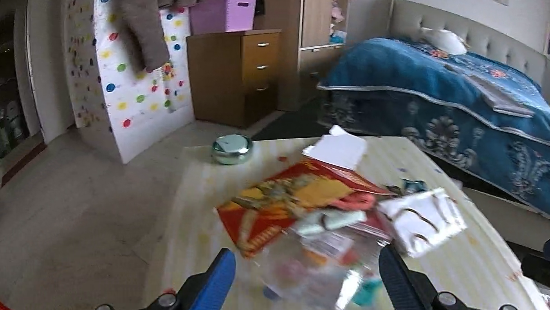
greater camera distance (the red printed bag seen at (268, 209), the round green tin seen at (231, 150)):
The round green tin
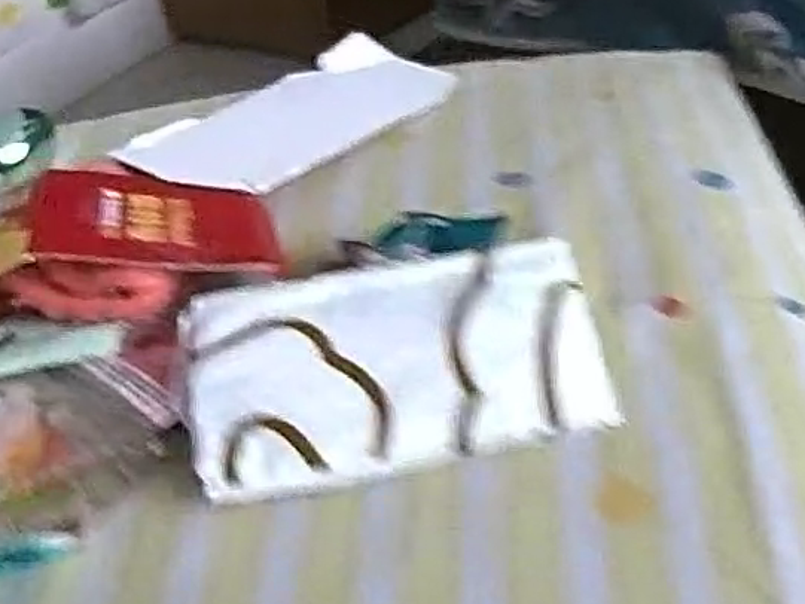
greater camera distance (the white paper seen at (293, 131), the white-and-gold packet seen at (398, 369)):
The white paper
